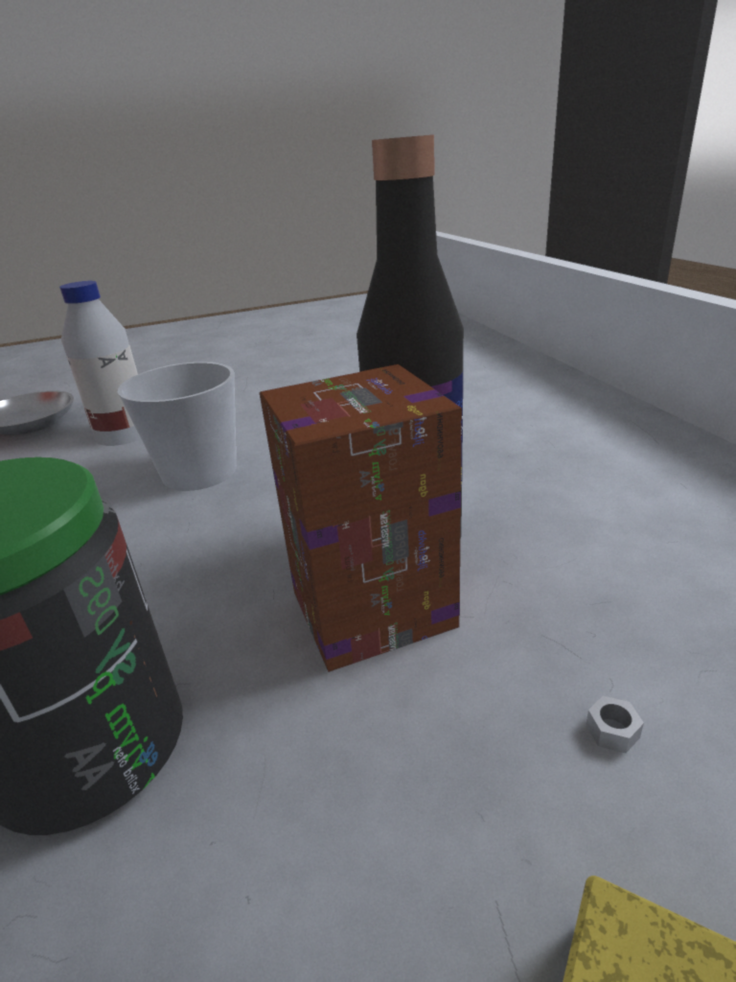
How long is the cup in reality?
Probably 11 centimetres.
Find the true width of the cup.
My estimate is 7 centimetres.
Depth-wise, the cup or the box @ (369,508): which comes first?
The box is closer to the camera.
